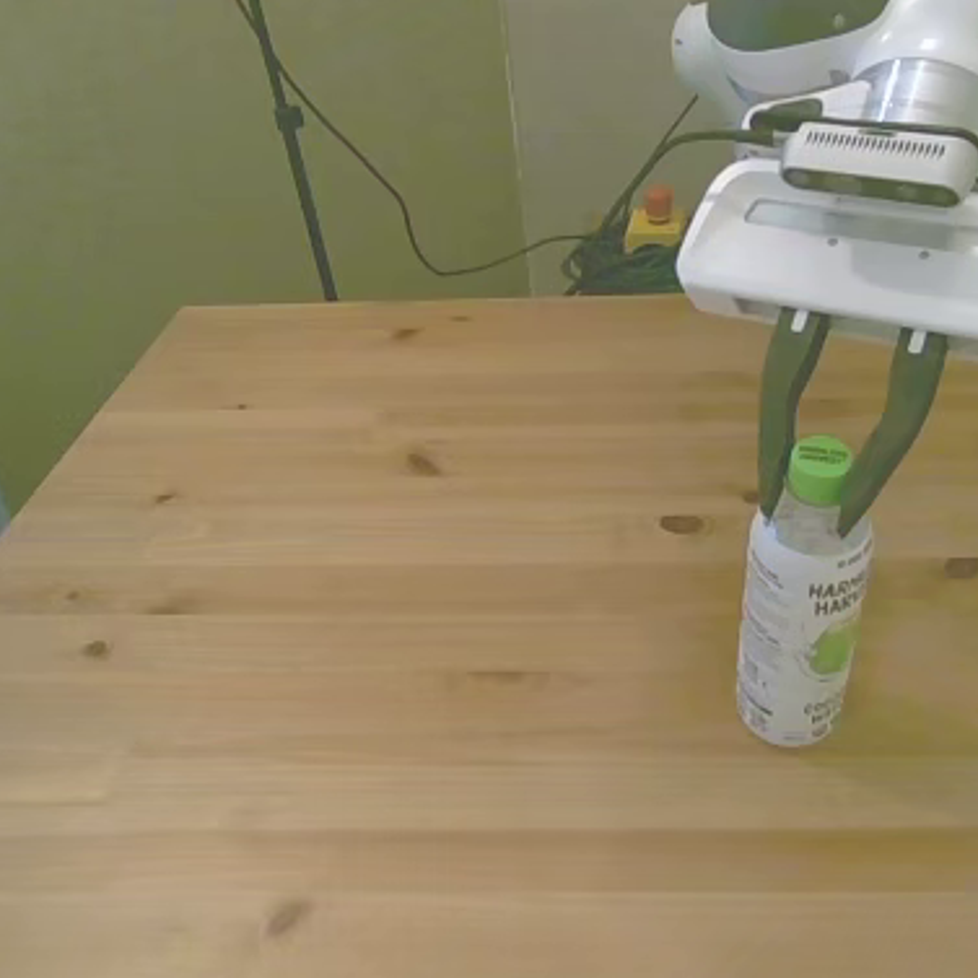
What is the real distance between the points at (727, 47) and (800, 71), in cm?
4.2
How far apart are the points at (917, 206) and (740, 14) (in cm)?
14.4
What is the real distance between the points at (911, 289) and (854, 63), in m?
0.13
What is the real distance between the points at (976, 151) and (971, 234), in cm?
4.0
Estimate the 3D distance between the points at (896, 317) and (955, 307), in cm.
2.7
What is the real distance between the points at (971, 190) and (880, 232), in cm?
4.6
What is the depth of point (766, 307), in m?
0.53
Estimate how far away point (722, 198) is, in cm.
52.6
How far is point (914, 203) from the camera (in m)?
0.49
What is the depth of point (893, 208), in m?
0.49
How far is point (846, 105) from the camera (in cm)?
50.2
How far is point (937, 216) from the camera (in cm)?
48.5
